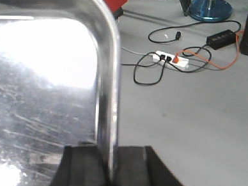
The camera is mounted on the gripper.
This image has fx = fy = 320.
the point at (x=139, y=79) distance from lens	6.0 feet
true distance the point at (x=130, y=62) to the point at (x=234, y=31)	2.3 feet
estimated depth of the point at (x=234, y=31)	6.8 feet
the point at (x=130, y=62) observed depth	6.3 feet
viewer distance to the point at (x=34, y=73)	0.5 feet
the point at (x=151, y=101) depth from viewpoint	5.5 feet
the point at (x=44, y=44) depth from viewpoint	0.5 feet
the point at (x=206, y=156) z-depth	4.7 feet
